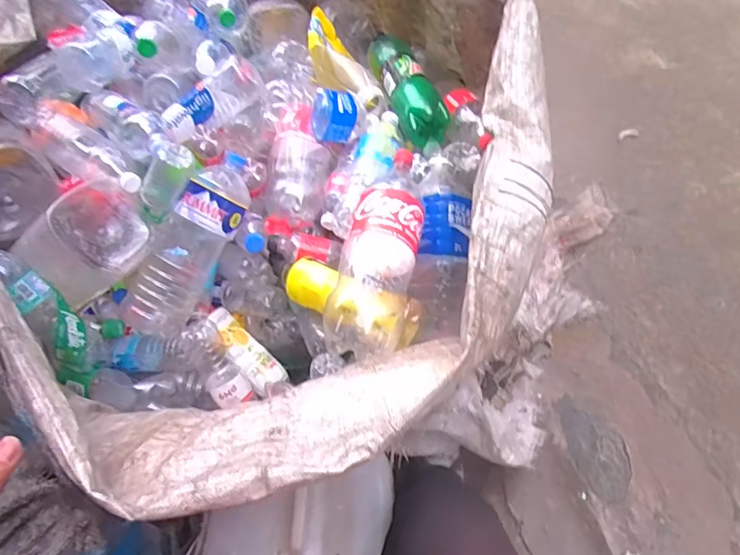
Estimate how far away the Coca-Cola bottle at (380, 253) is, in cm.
72.5
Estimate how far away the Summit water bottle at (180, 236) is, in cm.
82.3
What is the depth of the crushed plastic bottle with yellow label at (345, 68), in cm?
101.0
